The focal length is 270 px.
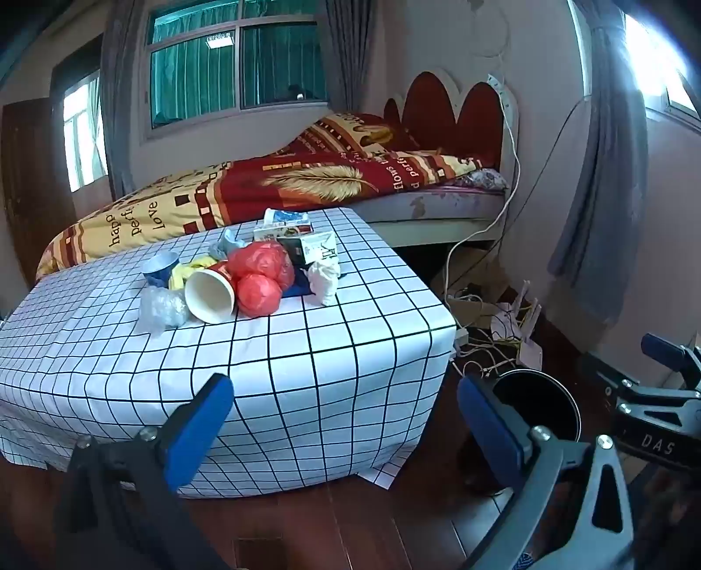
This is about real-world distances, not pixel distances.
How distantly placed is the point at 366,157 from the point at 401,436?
1.16m

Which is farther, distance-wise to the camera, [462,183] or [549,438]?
[462,183]

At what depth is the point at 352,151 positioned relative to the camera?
1.36 m

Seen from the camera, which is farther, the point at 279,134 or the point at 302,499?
the point at 279,134

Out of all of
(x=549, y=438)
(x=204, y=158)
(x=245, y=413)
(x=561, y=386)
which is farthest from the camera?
(x=204, y=158)

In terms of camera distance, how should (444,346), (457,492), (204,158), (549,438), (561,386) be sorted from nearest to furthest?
(549,438) < (444,346) < (561,386) < (457,492) < (204,158)

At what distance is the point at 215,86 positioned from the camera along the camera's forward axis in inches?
58.36

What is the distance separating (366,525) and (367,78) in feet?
8.59

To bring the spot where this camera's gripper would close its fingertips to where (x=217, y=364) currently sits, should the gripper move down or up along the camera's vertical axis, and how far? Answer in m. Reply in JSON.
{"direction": "down", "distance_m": 0.037}

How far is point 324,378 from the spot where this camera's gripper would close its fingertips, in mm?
156

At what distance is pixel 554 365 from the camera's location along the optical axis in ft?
2.44

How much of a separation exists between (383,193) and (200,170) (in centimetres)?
127.7

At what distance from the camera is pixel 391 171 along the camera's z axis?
2.547 feet

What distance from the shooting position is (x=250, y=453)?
13.32 inches

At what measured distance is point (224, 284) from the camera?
0.31m

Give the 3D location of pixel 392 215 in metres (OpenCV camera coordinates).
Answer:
(0.163, -0.275, 0.843)

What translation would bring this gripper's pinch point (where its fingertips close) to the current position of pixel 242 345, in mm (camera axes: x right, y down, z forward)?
(-115, 18, 161)

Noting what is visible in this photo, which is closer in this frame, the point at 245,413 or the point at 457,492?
the point at 245,413

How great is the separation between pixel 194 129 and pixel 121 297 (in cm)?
196.1

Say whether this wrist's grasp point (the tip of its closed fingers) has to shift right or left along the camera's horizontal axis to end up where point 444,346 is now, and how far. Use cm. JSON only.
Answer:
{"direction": "right", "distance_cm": 12.7}

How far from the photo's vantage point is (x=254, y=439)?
310 mm

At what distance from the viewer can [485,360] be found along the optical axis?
803mm

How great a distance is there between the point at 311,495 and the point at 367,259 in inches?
20.71

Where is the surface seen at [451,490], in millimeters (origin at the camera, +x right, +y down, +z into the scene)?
(255, 450, 473)

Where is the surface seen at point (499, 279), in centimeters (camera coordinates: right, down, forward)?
(61.0, -7.6, 91.5)

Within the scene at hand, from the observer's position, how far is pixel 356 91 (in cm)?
168.0

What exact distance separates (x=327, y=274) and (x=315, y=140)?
5.220 feet
